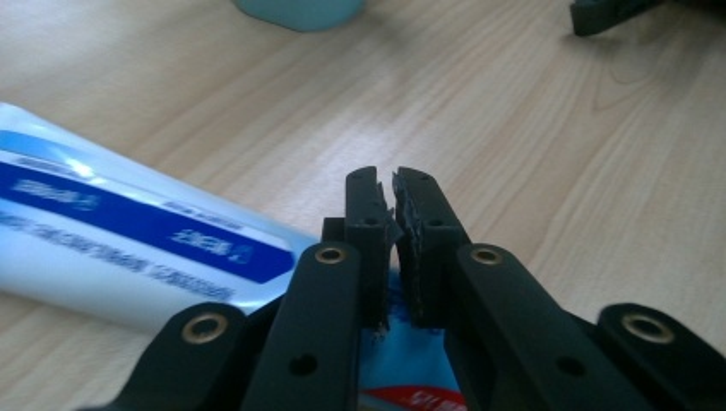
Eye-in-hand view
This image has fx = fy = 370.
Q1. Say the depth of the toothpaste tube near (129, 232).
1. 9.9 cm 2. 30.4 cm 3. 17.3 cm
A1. 1. 9.9 cm

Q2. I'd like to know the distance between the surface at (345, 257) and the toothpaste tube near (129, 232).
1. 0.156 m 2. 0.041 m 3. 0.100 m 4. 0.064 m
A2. 4. 0.064 m

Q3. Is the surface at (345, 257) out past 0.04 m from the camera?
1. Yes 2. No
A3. 1. Yes

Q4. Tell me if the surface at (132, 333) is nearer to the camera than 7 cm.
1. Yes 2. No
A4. 2. No

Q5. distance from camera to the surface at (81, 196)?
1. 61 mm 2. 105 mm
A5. 2. 105 mm

